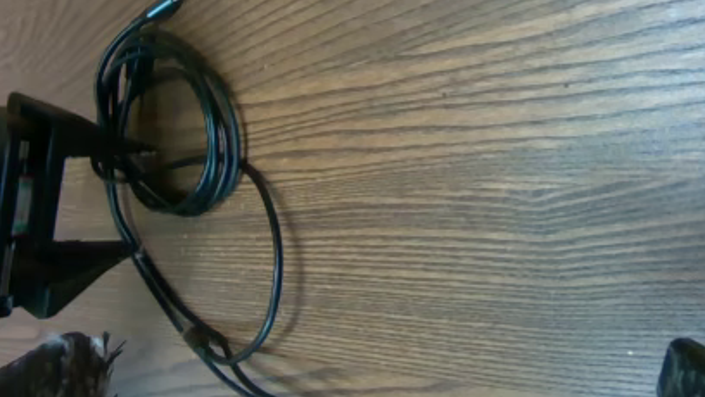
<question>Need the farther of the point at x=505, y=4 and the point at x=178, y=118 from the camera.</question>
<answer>Looks like the point at x=178, y=118.</answer>
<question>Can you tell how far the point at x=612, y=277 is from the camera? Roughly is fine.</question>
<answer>It's roughly 22 cm from the lens.</answer>
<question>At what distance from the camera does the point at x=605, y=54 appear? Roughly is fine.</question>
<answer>Its depth is about 21 cm.</answer>
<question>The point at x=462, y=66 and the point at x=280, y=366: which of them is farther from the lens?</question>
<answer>The point at x=280, y=366.</answer>
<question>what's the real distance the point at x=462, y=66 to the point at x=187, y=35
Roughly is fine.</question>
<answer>Approximately 20 cm.</answer>
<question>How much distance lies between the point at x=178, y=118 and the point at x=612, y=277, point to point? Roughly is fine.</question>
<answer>Roughly 29 cm.</answer>
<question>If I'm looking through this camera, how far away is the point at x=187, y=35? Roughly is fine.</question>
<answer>Its depth is about 37 cm.</answer>
